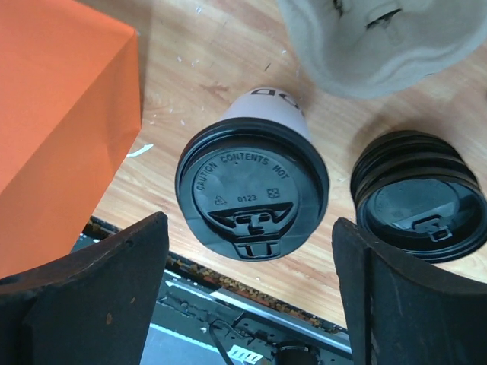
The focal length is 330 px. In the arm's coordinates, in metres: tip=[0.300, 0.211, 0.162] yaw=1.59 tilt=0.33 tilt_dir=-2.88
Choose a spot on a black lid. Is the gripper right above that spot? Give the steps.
Black lid: pixel (250, 174)
Where the gripper would land: (256, 183)
Error right in the image ≈ -0.003 m
Error up in the image ≈ 0.005 m
Image right, in the arm's axes = (cos(yaw), sin(yaw)) = (cos(1.59), sin(1.59)) = (-0.019, 1.000)
Image up, in the arm's axes = (-sin(yaw), cos(yaw)) = (-1.000, -0.019)
Move = error right × image right + error up × image up = -0.003 × (-0.019, 1.000) + 0.005 × (-1.000, -0.019) = (-0.005, -0.003) m
New position = tip + move = (0.300, 0.211) + (-0.005, -0.003) = (0.295, 0.208) m
Distance to move = √((-0.005)² + (-0.003)²) = 0.006 m
Lined up (within 0.02 m)? 0.006 < 0.02, so yes
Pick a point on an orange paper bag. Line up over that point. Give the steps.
Orange paper bag: pixel (42, 87)
Where the gripper would land: (256, 183)
Error right in the image ≈ -0.109 m
Error up in the image ≈ 0.049 m
Image right, in the arm's axes = (cos(yaw), sin(yaw)) = (cos(1.59), sin(1.59)) = (-0.019, 1.000)
Image up, in the arm's axes = (-sin(yaw), cos(yaw)) = (-1.000, -0.019)
Move = error right × image right + error up × image up = -0.109 × (-0.019, 1.000) + 0.049 × (-1.000, -0.019) = (-0.047, -0.110) m
New position = tip + move = (0.300, 0.211) + (-0.047, -0.110) = (0.253, 0.101) m
Distance to move = √((-0.047)² + (-0.110)²) = 0.120 m
Lined up before the move (within 0.02 m)? 0.120 ≥ 0.02, so no
